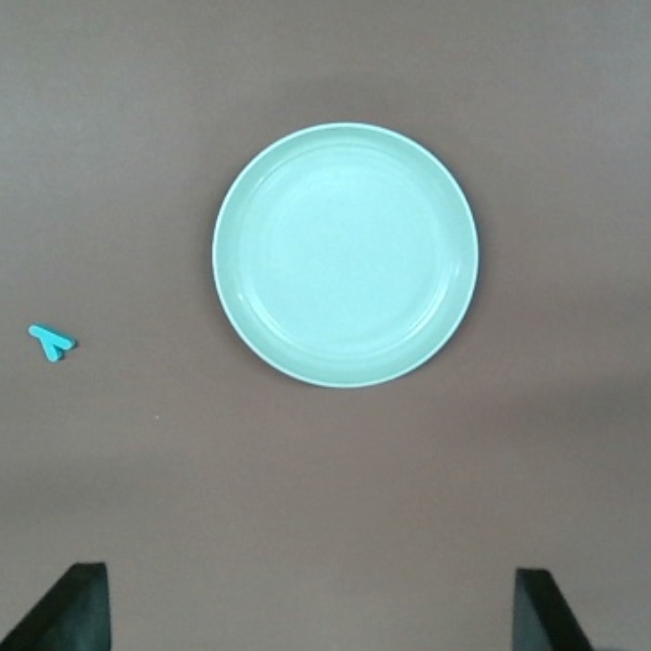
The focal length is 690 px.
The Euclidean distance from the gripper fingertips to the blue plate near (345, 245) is 39 cm.
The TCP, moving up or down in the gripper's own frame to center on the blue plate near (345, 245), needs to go 8 cm up.
